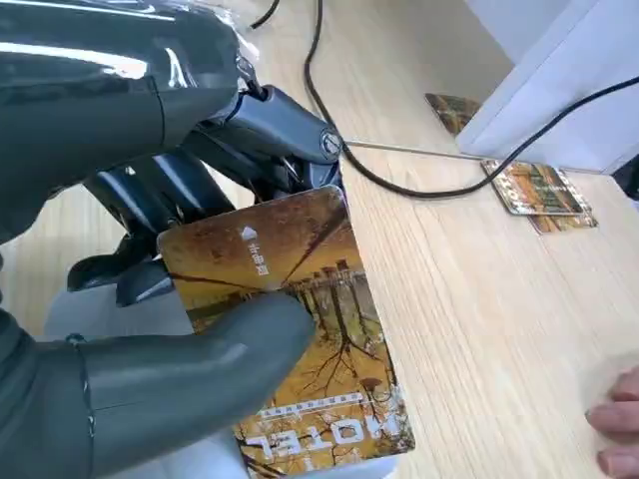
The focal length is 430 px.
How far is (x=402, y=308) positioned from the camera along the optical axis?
22.8 cm

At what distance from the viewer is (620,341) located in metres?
0.29

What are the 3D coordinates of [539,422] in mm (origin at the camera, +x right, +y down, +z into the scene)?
(114, 95, 224)

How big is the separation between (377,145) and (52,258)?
8.86 inches

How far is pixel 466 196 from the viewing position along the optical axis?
326mm

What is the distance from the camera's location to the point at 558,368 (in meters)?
0.26

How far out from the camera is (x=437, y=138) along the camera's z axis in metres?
0.36

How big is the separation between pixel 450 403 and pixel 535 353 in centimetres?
8.0

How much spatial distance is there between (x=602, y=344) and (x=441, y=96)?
0.25m

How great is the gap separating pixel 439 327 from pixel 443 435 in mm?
57

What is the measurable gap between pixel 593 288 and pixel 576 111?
0.445 feet

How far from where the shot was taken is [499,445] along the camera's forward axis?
0.20 m

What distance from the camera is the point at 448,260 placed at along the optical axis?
271 millimetres

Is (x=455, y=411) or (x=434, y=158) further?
(x=434, y=158)

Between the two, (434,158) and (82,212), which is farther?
(434,158)

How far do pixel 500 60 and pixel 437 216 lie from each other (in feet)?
1.12

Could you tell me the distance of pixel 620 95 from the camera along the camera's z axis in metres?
0.33

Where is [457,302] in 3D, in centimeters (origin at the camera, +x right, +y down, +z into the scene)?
(8.0, 3.7, 25.3)

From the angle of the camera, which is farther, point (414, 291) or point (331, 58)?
point (331, 58)

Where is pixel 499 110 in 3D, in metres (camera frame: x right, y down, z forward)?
(0.133, -0.096, 0.321)

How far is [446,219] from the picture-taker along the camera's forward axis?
0.30 meters
